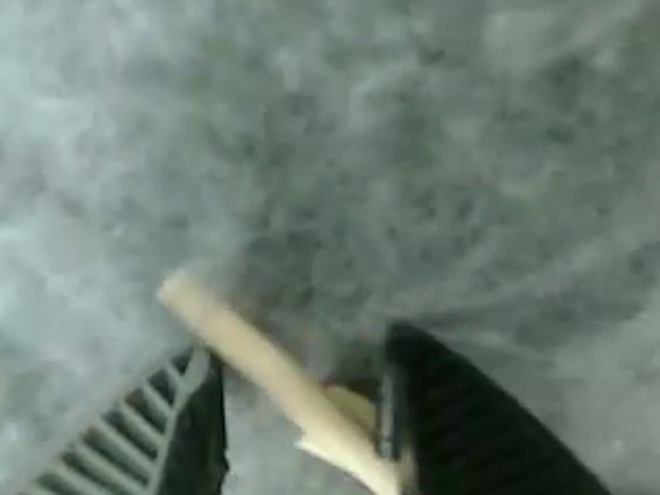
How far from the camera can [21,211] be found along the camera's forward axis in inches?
4.35

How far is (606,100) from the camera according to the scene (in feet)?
0.347

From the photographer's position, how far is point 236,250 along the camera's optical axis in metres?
0.113

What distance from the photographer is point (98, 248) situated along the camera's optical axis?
0.370 feet

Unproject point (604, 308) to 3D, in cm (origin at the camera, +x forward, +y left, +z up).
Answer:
(11.8, -3.5, -0.8)

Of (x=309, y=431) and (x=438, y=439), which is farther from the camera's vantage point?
(x=309, y=431)

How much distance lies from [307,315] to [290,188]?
0.68 inches

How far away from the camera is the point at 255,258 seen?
11.4cm

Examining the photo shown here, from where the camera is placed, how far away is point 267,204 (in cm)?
11.1

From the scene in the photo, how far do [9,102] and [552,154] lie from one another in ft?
0.203

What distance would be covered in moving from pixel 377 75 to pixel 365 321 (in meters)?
0.032

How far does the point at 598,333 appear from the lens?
0.393 ft

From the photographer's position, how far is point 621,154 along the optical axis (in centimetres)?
10.9

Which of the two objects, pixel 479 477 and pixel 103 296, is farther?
pixel 103 296

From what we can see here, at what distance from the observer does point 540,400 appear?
12.4 cm

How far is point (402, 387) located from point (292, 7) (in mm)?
45

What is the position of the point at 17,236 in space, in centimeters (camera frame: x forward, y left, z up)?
(11.2, 3.7, 0.1)

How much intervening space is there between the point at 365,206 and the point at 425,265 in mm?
11

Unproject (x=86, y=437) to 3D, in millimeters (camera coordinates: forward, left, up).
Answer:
(103, 27, -21)
